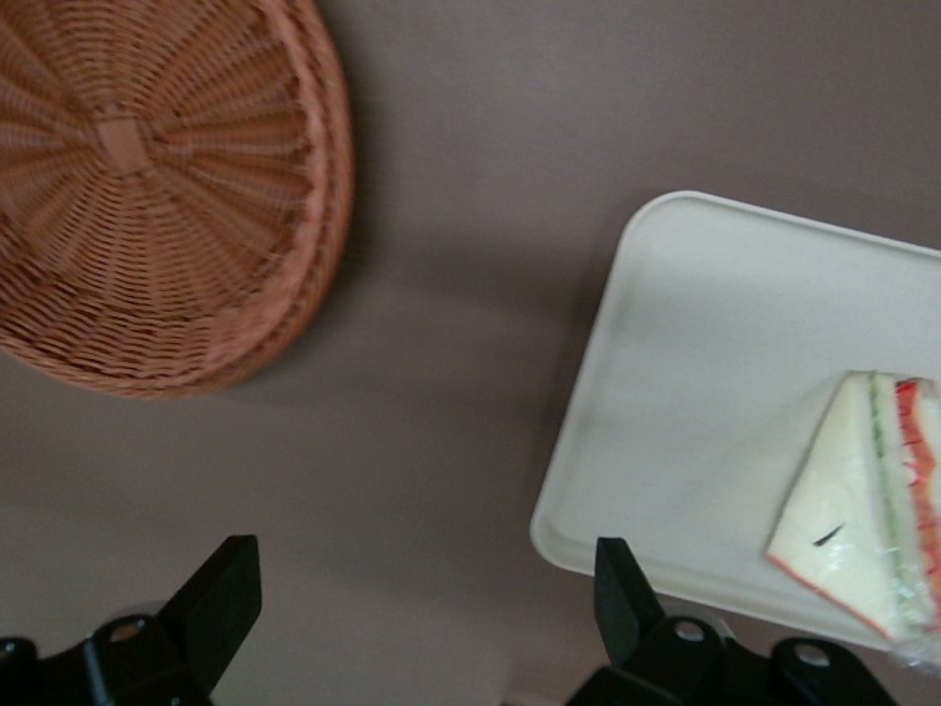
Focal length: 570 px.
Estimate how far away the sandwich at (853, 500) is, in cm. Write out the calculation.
Real span ≈ 13.7 cm
Endpoints: (853, 372), (853, 614)
Span in pixels = 614 - 372 = 242 px
Distance = focal length * real span / span in pixels = 570 * 13.7 / 242 = 32.3 cm
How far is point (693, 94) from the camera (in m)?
0.304
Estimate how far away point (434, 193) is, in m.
0.337
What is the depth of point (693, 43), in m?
0.296
